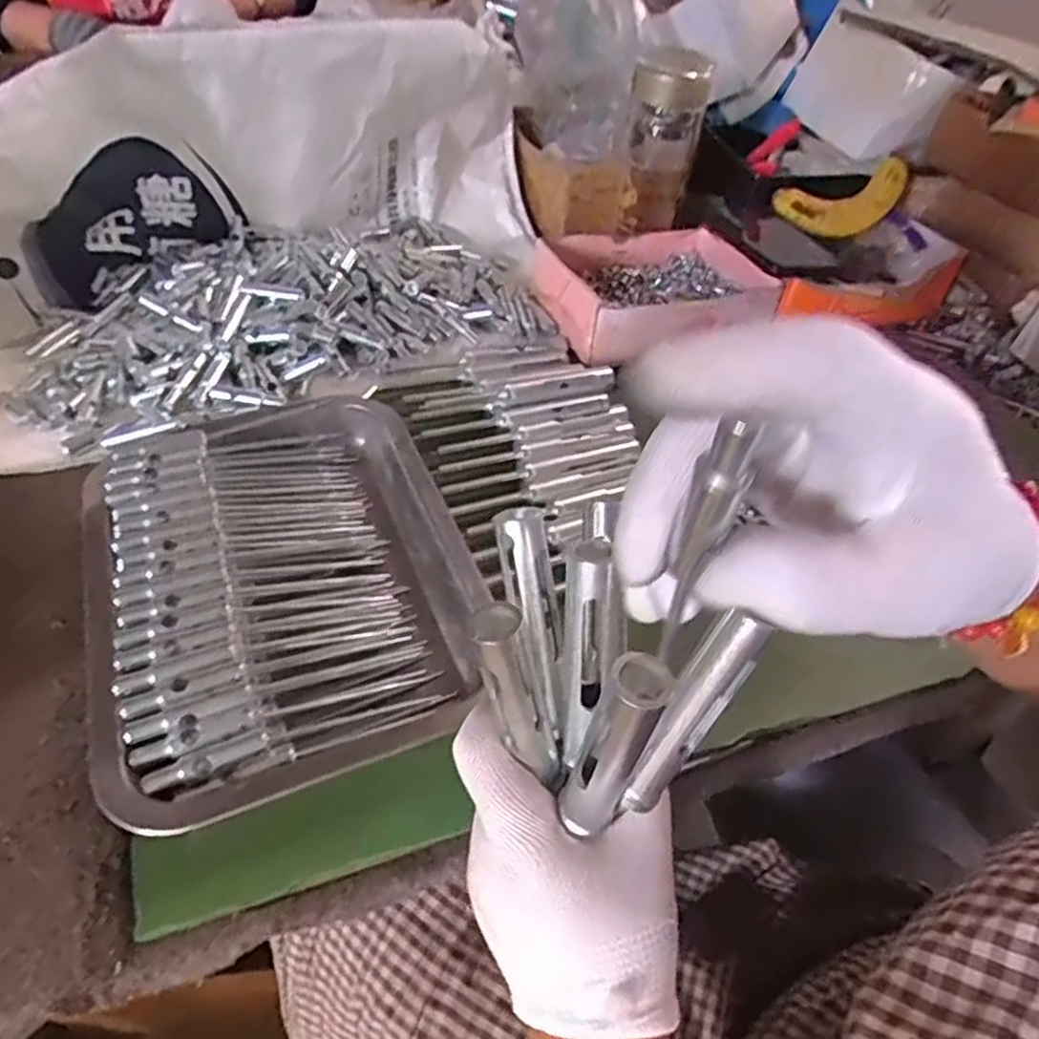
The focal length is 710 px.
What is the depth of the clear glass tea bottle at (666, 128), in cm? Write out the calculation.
Opposite edges: (675, 45), (659, 231)
True size ≈ 16.6 cm
Size in pixels = sqrt((675 - 659)^2 + (231 - 45)^2) = 187 px
Distance = focal length * true size / size in pixels = 710 * 16.6 / 187 = 63.0 cm
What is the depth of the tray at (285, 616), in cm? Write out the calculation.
Opposite edges: (282, 408), (279, 797)
True size ≈ 21.1 cm
Size in pixels = sqrt((282 - 279)^2 + (797 - 408)^2) = 389 px
Distance = focal length * true size / size in pixels = 710 * 21.1 / 389 = 38.5 cm
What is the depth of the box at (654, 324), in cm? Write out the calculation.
Opposite edges: (534, 295), (780, 281)
True size ≈ 21.0 cm
Size in pixels = sqrt((780 - 534)^2 + (295 - 281)^2) = 246 px
Distance = focal length * true size / size in pixels = 710 * 21.0 / 246 = 60.6 cm
